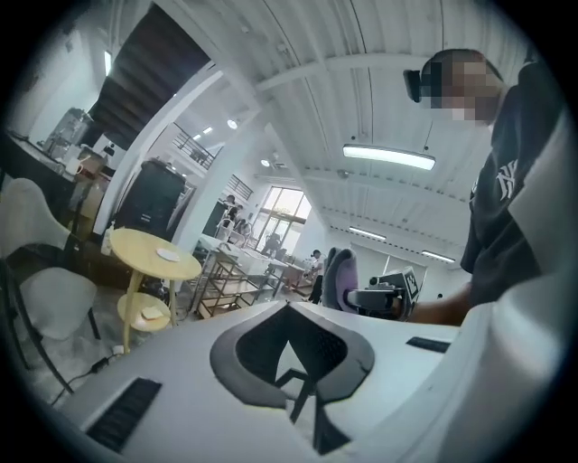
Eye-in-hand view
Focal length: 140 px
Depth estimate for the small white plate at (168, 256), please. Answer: 0.61 m
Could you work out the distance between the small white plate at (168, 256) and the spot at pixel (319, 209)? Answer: 3.90 m
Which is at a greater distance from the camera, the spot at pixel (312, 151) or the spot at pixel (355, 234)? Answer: The spot at pixel (355, 234)
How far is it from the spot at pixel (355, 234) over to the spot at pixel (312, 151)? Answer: 3.97 m
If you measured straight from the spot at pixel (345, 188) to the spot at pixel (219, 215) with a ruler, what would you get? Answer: 2.55 m
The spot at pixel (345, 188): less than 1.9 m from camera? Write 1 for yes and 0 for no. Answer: 0
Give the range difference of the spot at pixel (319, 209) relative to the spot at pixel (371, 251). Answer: -0.90 m
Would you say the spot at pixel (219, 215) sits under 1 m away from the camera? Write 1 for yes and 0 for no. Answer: 0
